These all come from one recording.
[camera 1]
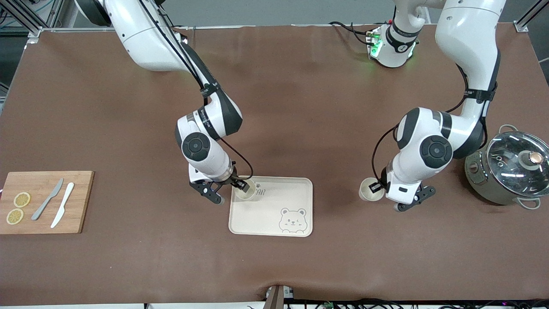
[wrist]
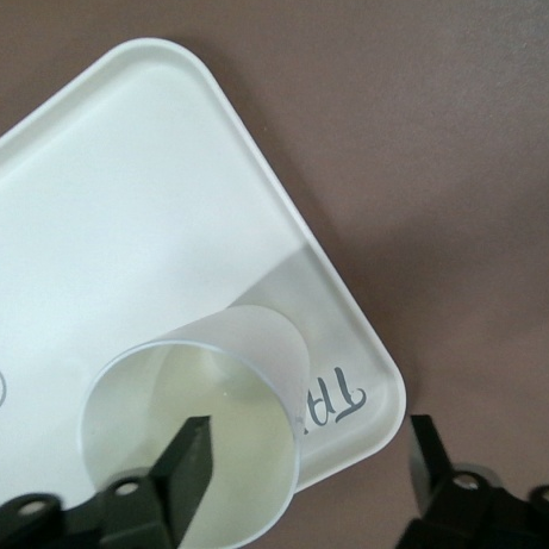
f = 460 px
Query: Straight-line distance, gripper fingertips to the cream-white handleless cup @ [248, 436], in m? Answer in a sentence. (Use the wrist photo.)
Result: It measures 0.06 m.
